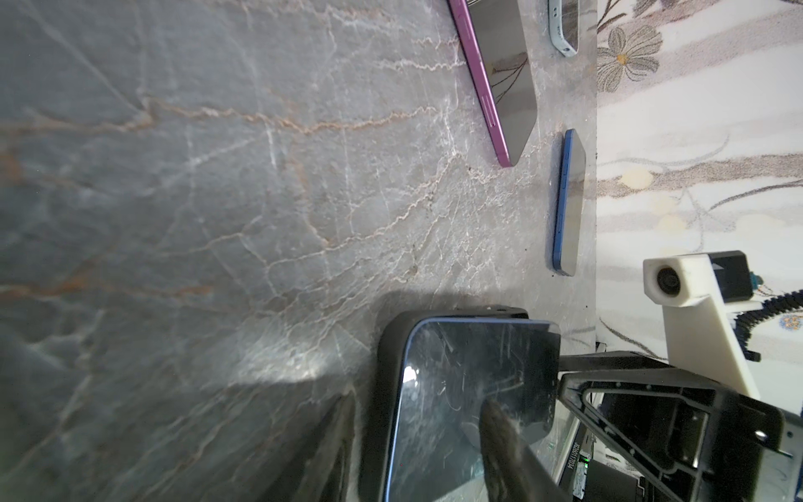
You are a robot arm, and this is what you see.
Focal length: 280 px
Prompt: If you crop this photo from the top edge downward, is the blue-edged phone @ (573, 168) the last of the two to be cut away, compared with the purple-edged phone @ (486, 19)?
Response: yes

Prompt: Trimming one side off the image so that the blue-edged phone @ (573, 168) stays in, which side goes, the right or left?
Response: left

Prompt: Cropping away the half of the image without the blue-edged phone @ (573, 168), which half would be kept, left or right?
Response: right

